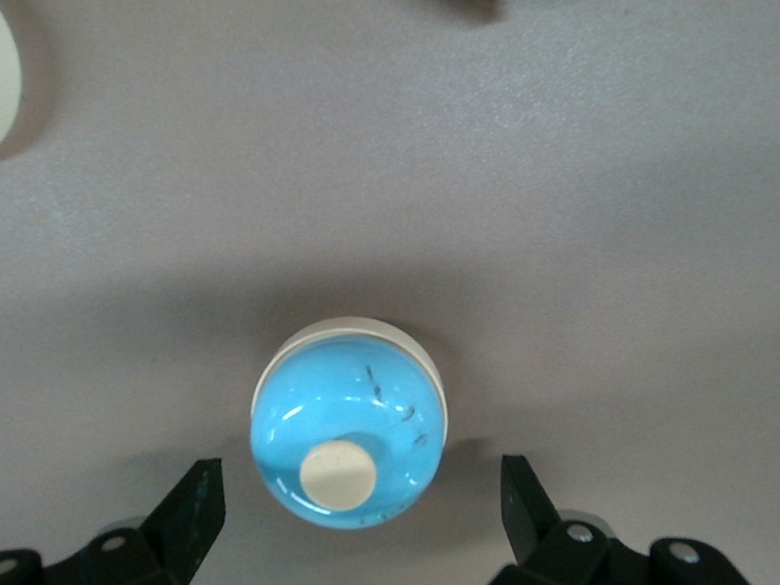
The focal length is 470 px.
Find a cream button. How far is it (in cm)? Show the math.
Pixel: (338, 475)
Edge pixels: (300, 475), (375, 475)
Size in pixels = 375 − 300 = 75 px
Physical size ≈ 1.9 cm
Distance from the camera = focal length × physical size ÷ size in pixels = 470 × 1.9 ÷ 75 = 11.9 cm
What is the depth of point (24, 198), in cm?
15.0
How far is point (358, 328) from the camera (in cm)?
14.7
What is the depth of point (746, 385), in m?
0.156
